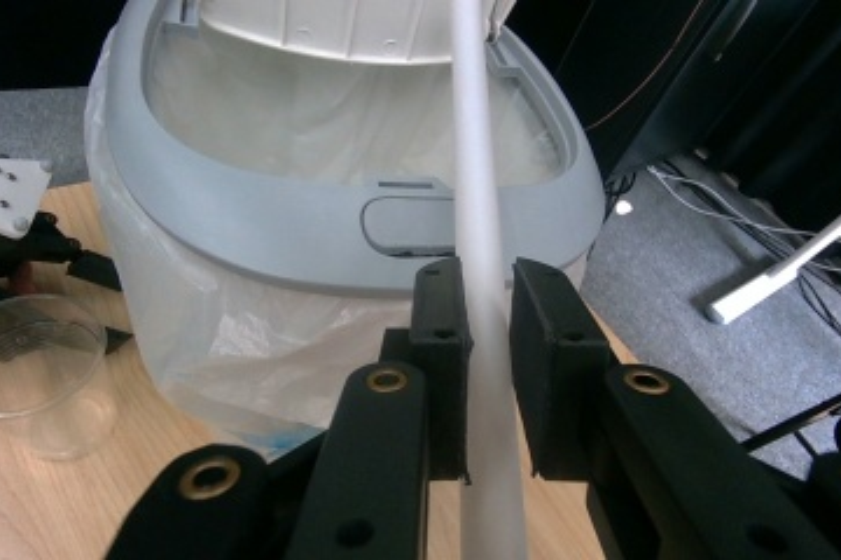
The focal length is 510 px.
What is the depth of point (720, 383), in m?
1.32
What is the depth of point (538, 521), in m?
0.37
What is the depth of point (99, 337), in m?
0.28
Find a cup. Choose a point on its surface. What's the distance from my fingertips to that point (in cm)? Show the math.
Where the fingertips would meet: at (476, 308), depth: about 11.2 cm
Cup: at (26, 379), depth: about 30.3 cm
Ahead = object depth - fingertip depth = 30.3 - 11.2 = 19.1 cm
Right of the fingertips: about -25.5 cm
Down from the fingertips: about 5.4 cm
Straight-line distance = sqrt(ahead^2 + right^2 + down^2) = sqrt(19.1^2 + (-25.5)^2 + 5.4^2) = 32.3 cm
